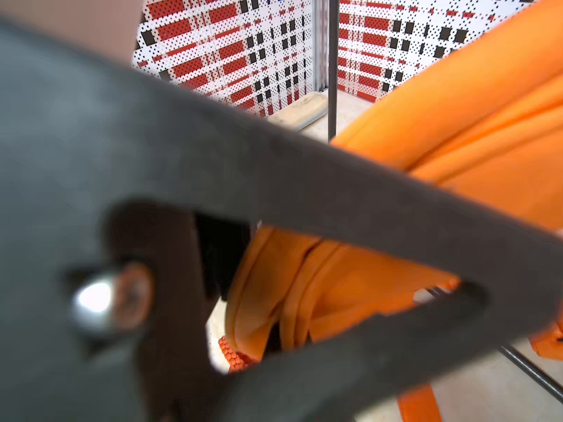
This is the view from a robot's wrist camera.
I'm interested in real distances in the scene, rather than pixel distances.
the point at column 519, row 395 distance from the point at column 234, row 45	75 centimetres
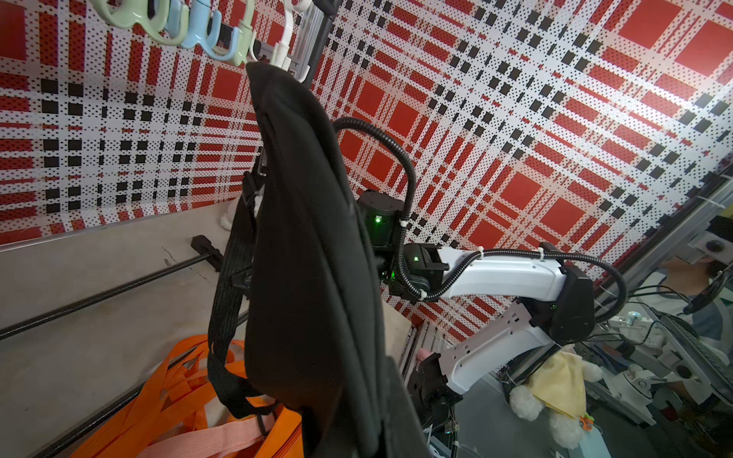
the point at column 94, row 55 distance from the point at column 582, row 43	93 centimetres
